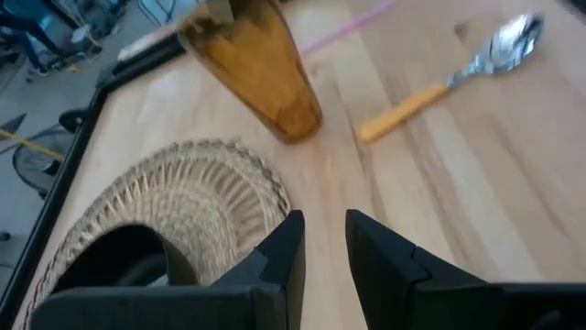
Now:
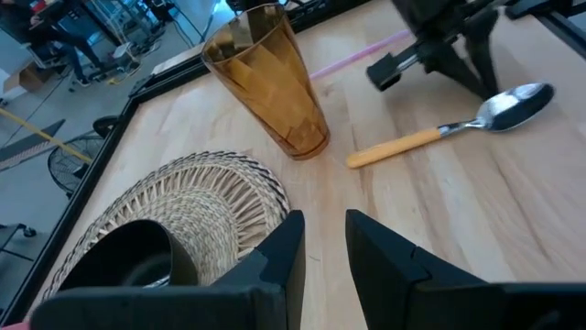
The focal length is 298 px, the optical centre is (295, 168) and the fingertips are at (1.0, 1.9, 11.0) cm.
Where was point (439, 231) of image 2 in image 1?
[449, 211]
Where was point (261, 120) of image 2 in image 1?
[248, 104]
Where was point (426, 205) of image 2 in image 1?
[432, 184]
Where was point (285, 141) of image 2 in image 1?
[276, 125]
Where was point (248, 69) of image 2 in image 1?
[232, 47]
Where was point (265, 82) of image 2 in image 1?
[251, 61]
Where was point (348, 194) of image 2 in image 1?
[349, 179]
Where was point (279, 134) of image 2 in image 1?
[269, 118]
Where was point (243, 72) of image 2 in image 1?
[226, 52]
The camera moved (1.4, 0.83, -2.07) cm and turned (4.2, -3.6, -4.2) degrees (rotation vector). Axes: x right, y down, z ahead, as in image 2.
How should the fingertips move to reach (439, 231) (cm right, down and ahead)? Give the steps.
Match in image 1: (449, 211)
Lens distortion: small
With the camera's turn undone = (449, 211) rotated by (-4.2, 3.6, 4.2) degrees = (472, 248)
Shift in x = 472 - 439 = 33 px
Pixels from centre = 472 - 295 = 177 px
Depth = (focal length · move right - pixels from centre · move ahead) / shift = (298 · 1.4 - 177 · (-2.07)) / 33 = (417.2 - (-366.39)) / 33 = 783.59 / 33 = 23.7 cm
Right of the camera ≈ 11.6 cm
Down from the camera ≈ 5.1 cm
Offset = (right, down, depth) - fingertips = (11.6, 5.1, 23.7) - (1.0, 1.9, 11.0) = (10.6, 3.2, 12.7) cm
Between the fingers? no
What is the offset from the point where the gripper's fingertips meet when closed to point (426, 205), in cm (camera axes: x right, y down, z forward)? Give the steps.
Match in image 1: (432, 184)
Lens distortion: small
With the camera's turn undone = (432, 184) rotated by (-4.2, 3.6, 4.2) degrees = (454, 218)
Shift in x = 454 - 426 = 28 px
Pixels from centre = 454 - 295 = 159 px
Depth = (focal length · move right - pixels from centre · move ahead) / shift = (298 · 1.4 - 159 · (-2.07)) / 28 = (417.2 - (-329.13)) / 28 = 746.33 / 28 = 26.7 cm
Right of the camera = (x - centre x) · depth / focal length = (426 - 295) · 26.7 / 298 = 11.7 cm
Down from the camera = (y - centre y) · depth / focal length = (205 - 168) · 26.7 / 298 = 3.3 cm
Offset = (right, down, depth) - fingertips = (11.7, 3.3, 26.7) - (1.0, 1.9, 11.0) = (10.7, 1.4, 15.7) cm
Between the fingers? no
